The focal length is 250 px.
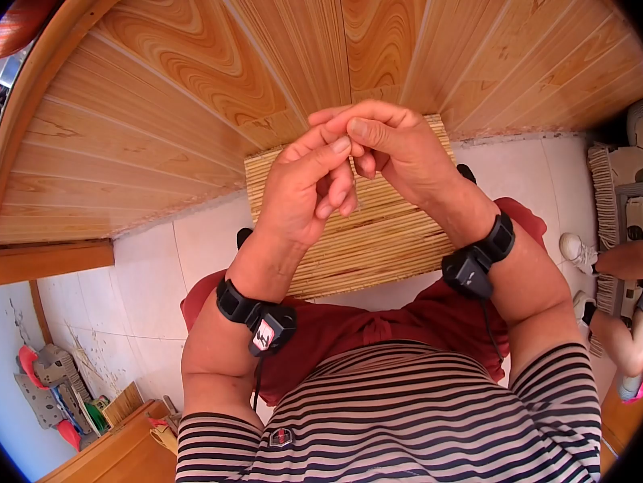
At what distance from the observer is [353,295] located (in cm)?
73.6

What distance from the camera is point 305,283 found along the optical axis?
0.50 meters

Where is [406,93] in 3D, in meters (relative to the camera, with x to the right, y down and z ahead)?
(0.149, -0.253, 0.353)

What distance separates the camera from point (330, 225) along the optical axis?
18.98 inches

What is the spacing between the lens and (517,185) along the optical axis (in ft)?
2.15

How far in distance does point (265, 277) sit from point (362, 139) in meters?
0.15

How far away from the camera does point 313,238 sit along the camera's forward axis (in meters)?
0.24

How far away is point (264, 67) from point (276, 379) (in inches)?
18.21

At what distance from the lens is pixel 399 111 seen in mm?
182

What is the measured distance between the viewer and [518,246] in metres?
0.20

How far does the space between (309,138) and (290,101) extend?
173 millimetres

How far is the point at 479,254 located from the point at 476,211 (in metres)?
0.05

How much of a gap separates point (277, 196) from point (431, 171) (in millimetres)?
128

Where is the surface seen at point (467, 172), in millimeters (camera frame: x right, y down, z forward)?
(453, -208, 649)

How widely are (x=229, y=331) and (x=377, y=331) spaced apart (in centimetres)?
25.4

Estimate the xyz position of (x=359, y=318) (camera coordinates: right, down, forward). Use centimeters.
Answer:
(7.1, 14.4, 44.1)

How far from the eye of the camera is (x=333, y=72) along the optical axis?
10.54 inches

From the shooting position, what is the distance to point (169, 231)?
0.86m
